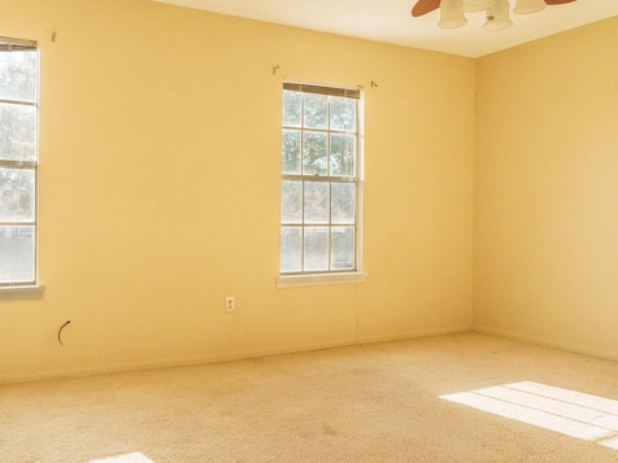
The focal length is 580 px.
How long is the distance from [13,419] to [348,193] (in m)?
3.07

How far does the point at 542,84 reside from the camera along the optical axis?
199 inches

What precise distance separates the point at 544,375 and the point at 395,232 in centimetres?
168

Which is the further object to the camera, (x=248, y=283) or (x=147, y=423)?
(x=248, y=283)

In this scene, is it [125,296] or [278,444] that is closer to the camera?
[278,444]

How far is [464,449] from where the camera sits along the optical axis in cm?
277

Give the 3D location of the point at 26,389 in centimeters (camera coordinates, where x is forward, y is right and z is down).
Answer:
(345, -172, 97)

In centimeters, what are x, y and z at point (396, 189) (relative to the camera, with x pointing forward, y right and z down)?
(518, 77, -37)

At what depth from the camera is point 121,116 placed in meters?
3.87

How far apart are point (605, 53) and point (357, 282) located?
2.62 meters

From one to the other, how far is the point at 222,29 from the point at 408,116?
1.88 metres

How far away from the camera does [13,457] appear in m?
2.51

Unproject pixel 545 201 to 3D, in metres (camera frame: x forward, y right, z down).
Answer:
(5.07, 2.01, -0.26)

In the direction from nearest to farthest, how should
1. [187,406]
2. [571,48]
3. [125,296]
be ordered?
[187,406]
[125,296]
[571,48]

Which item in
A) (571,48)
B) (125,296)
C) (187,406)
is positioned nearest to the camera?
(187,406)

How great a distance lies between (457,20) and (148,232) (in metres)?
2.41

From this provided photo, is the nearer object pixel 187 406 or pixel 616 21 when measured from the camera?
pixel 187 406

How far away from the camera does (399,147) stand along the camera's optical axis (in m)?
5.19

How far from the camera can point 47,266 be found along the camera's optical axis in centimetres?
366

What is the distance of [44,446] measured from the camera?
8.64 ft

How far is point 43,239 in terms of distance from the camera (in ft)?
11.9

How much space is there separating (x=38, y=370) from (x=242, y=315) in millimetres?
1472

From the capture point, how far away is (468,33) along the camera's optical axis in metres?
4.84
